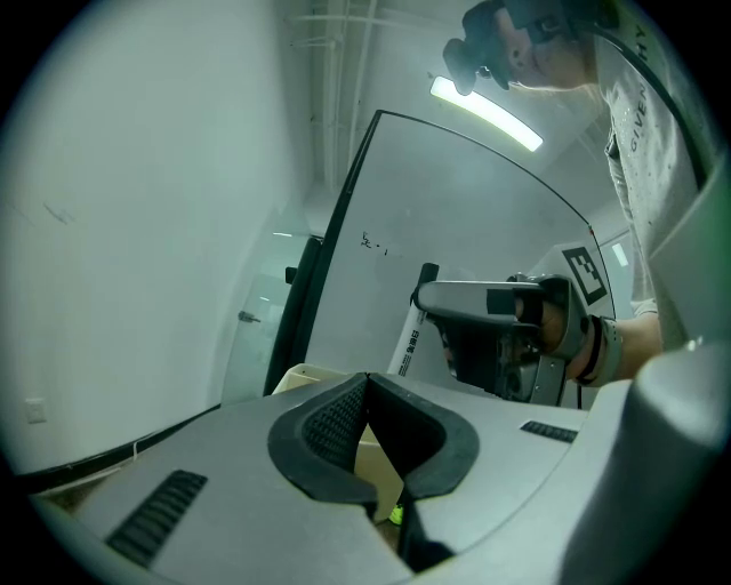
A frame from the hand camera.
**Does the point at (352, 184) appear closer to the camera than the point at (347, 157) in this picture?**
Yes.

**Does the point at (463, 234) appear closer to the camera than the point at (456, 327) in this picture?**
No.

**Does the point at (254, 375) appear closer to the camera than the point at (459, 210) in this picture?**
No.

**distance from camera to the point at (427, 186) (m)? No need to be exact.**
0.32 metres.

**Q: distance between the point at (254, 375) and the point at (427, 186) (m)? No need to be exact.**
2.50 metres.

